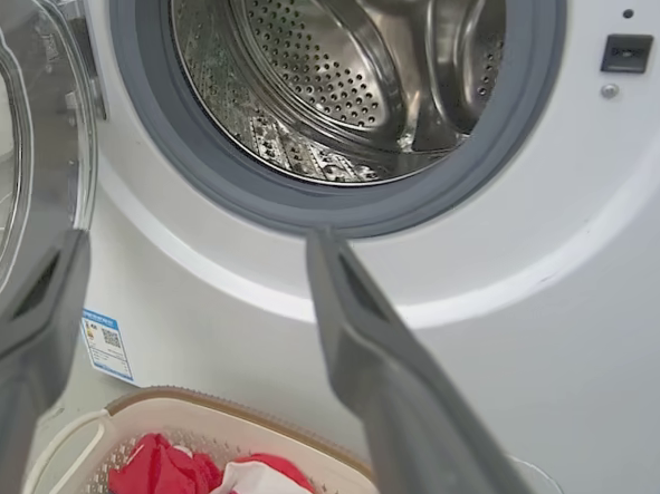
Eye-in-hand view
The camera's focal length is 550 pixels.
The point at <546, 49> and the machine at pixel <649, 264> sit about 15.1 cm from each other.
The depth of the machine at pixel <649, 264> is 40.3 cm.
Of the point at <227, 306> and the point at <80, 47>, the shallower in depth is the point at <80, 47>.
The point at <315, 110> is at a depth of 85.6 cm.
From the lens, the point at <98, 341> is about 68.9 cm away.
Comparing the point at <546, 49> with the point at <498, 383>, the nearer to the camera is the point at <546, 49>.
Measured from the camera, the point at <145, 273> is 57.9 cm away.
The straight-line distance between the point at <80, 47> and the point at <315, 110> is 44.2 cm.
